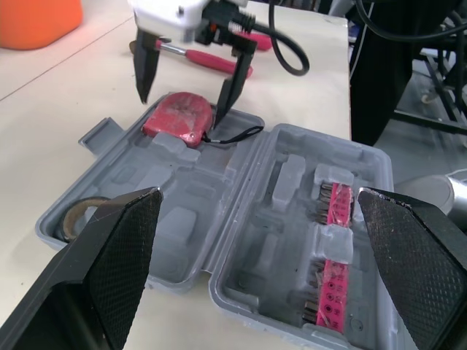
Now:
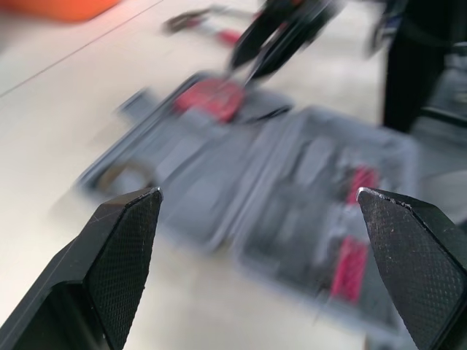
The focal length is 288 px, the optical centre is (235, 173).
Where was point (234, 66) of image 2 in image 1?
moved
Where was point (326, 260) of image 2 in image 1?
[308, 287]
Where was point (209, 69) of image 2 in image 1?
[176, 91]
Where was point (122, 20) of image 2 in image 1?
[84, 44]
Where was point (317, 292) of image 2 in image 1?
[301, 325]
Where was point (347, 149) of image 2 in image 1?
[321, 165]
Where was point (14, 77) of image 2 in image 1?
out of view
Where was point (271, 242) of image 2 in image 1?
[250, 273]
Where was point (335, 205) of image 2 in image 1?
[313, 226]
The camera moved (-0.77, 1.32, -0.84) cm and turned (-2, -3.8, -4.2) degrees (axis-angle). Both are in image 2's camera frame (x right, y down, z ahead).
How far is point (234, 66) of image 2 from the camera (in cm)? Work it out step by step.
Match in image 1: it moved, so can't triangulate
Depth by eye ≈ 29.7 cm
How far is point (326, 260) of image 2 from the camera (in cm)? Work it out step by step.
Match in image 1: (308, 287)
Lens distortion: small
Corrected for the turn = (308, 287) rotated by (2, 3.8, 4.2) degrees = (319, 283)
Disparity in y = 283 - 260 = 23 px
Pixels from centre = 283 - 173 = 110 px
Depth = (focal length × move down - pixels from centre × move ahead) / disparity = (288 × 1.32 - 110 × (-0.84)) / 23 = (380.16 - (-92.4)) / 23 = 472.56 / 23 = 20.5 cm
